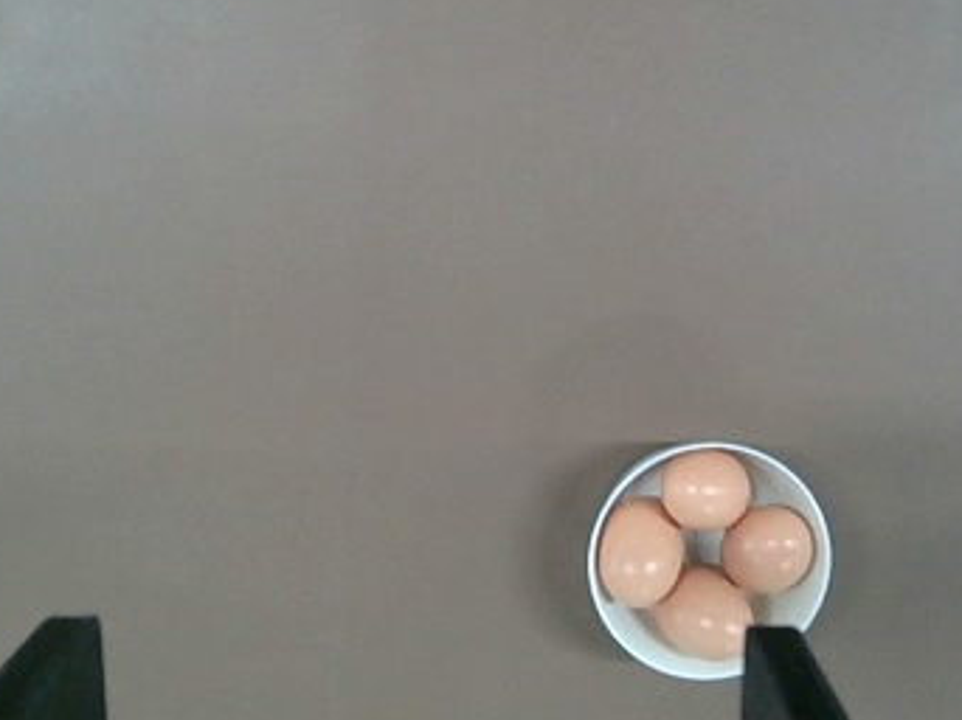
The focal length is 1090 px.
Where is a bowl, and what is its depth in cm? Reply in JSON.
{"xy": [794, 606], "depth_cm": 53.8}
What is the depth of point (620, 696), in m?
0.579
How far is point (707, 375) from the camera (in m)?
0.567
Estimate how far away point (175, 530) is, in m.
0.566
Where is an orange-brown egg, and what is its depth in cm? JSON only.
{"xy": [645, 544], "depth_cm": 52.4}
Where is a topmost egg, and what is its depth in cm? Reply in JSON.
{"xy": [707, 487], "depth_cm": 52.2}
